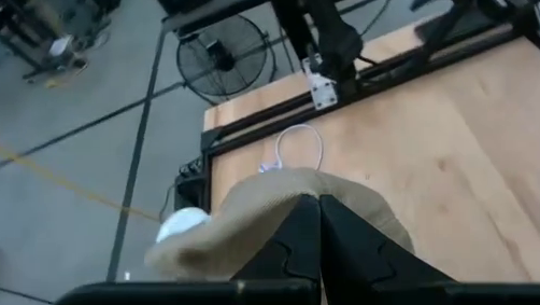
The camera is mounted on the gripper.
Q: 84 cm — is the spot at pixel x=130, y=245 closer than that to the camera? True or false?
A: False.
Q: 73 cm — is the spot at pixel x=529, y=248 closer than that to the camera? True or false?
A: True.
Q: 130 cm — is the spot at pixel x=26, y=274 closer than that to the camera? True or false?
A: False.
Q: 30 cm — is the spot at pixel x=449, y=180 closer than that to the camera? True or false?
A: False.
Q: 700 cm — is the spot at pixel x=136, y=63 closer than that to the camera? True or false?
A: True.
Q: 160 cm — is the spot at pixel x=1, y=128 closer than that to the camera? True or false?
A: False.
